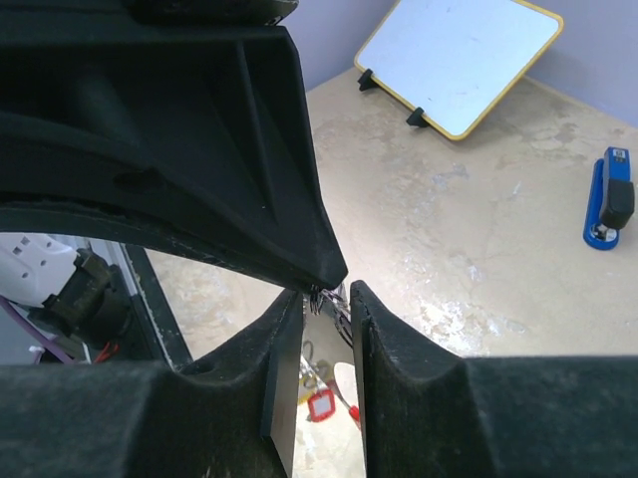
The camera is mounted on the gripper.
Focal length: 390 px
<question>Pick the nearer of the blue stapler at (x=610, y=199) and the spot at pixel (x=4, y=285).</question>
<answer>the spot at pixel (x=4, y=285)</answer>
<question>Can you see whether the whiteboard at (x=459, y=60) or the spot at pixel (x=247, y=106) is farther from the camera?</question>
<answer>the whiteboard at (x=459, y=60)</answer>
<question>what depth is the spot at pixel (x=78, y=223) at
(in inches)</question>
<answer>3.4 inches</answer>
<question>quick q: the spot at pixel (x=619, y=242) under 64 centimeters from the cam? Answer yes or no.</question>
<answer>yes</answer>
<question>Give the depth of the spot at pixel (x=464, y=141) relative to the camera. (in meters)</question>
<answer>0.618 meters</answer>
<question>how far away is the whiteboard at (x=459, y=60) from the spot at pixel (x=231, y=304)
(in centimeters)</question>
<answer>50.6 centimeters</answer>
